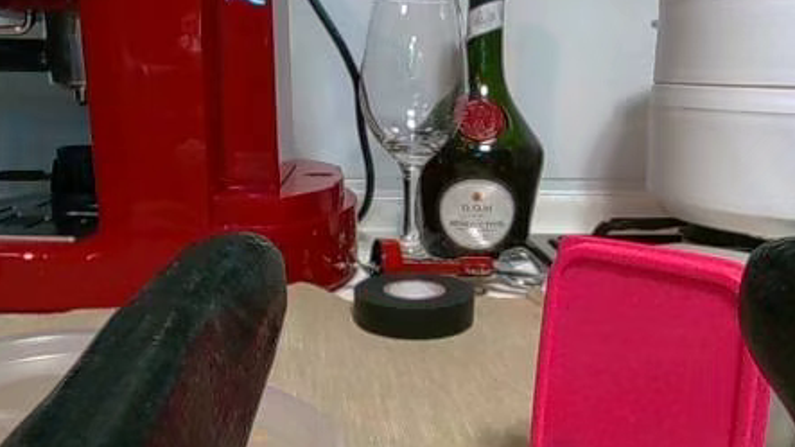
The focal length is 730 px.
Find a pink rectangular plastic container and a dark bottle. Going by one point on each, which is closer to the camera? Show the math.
Pink rectangular plastic container: pixel (652, 392), depth ≈ 18.9 cm
Dark bottle: pixel (480, 184), depth ≈ 54.6 cm
Depths: 18.9 < 54.6
Closer to the camera: pink rectangular plastic container
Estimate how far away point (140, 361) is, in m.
0.07
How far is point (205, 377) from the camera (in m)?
0.07
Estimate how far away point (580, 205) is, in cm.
67.9
